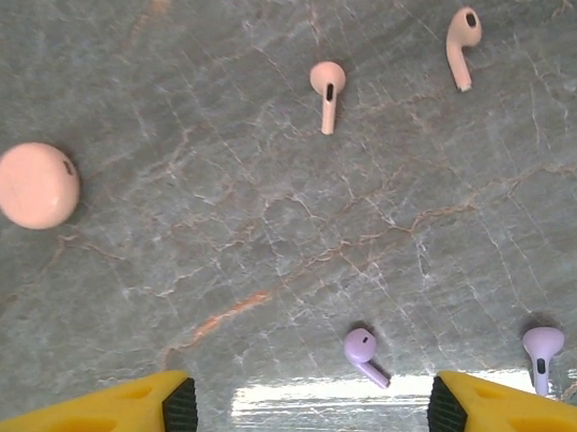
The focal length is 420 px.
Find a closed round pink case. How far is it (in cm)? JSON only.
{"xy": [34, 186], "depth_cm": 23.0}
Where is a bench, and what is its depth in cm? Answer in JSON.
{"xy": [232, 237], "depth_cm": 22.4}
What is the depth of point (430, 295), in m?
0.201
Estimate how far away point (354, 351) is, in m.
0.202
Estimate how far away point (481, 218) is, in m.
0.191
